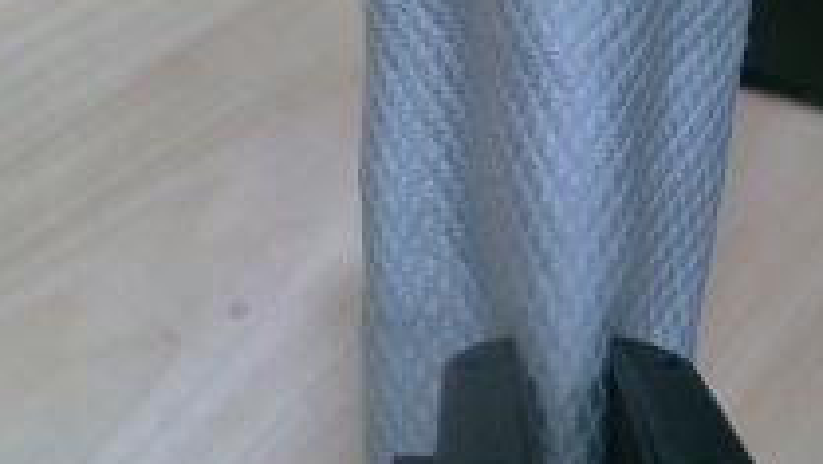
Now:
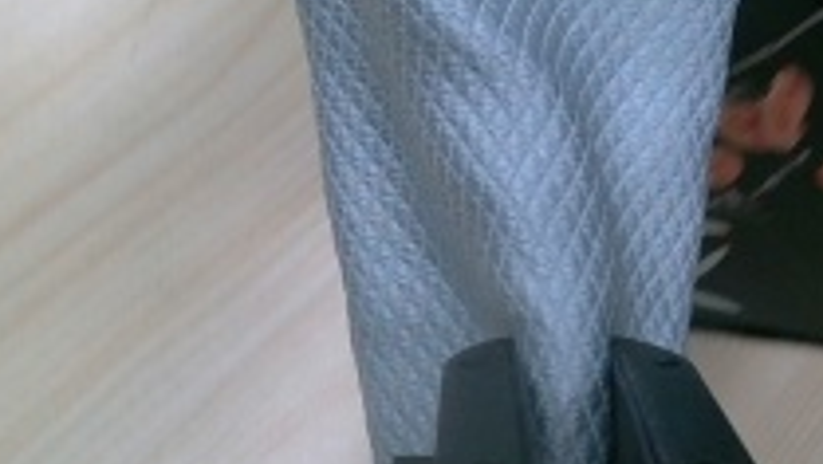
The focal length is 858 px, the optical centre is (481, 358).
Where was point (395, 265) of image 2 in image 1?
moved
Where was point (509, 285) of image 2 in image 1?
moved
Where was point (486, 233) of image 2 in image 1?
moved
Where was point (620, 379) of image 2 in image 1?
on the gripper
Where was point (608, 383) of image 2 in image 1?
on the gripper
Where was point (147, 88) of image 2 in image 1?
out of view
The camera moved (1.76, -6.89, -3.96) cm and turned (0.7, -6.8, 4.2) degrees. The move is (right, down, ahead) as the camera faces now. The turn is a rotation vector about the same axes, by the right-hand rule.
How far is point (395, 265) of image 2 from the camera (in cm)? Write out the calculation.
Same point in image 1: it moved, so can't triangulate
Depth ≈ 11.0 cm
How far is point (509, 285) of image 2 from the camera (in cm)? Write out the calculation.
Same point in image 1: it moved, so can't triangulate
Depth ≈ 9.8 cm
